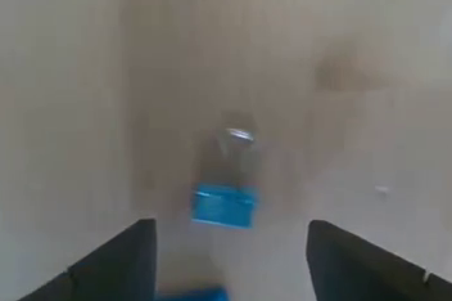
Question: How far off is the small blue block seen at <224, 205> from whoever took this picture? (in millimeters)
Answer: 113 mm.

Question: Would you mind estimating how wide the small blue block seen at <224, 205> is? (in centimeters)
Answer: 1.0 cm.

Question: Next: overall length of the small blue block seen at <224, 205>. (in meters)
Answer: 0.017 m.

